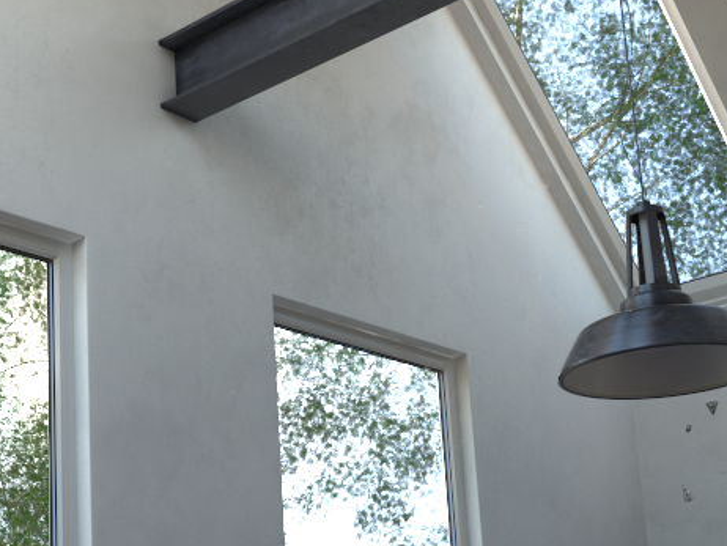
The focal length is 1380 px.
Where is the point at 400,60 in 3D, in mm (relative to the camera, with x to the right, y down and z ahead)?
(137, -736, 4960)

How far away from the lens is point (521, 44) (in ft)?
17.7

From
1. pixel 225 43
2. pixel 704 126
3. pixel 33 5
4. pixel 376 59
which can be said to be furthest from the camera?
pixel 704 126

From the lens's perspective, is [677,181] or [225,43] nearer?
[225,43]

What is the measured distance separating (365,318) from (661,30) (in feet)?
5.41

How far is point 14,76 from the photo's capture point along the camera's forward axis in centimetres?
354

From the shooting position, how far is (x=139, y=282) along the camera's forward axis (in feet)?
12.1

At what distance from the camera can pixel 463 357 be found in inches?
190

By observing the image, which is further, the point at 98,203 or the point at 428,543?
the point at 428,543

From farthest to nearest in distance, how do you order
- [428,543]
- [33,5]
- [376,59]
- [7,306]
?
[376,59] → [428,543] → [33,5] → [7,306]

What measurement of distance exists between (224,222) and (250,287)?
199 mm

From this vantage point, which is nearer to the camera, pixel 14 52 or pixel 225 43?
pixel 14 52

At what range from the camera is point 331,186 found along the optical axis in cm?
445

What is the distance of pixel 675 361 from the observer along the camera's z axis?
297 cm

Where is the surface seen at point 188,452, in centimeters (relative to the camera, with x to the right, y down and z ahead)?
(-47, 48, 365)

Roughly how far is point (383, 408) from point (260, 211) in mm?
795

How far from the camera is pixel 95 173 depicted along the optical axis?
3.67 m

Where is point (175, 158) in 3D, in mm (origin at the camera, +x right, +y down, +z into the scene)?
(-524, -316, 3924)

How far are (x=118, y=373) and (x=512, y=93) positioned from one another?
2.42 metres

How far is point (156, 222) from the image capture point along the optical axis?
3794 mm

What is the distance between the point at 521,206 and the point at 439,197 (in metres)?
0.55

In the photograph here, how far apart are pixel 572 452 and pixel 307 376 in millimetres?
1411

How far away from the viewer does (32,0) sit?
366 cm
